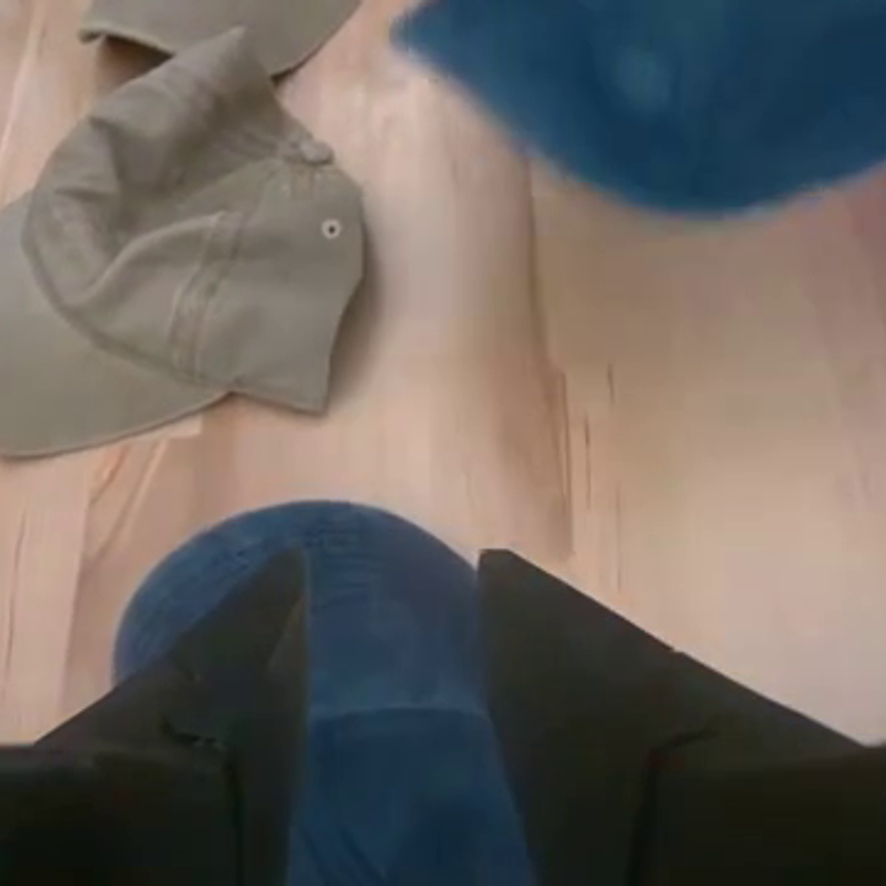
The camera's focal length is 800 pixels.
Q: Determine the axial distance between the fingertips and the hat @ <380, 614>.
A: about 11.7 cm
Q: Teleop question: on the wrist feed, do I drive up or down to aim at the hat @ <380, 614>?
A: down
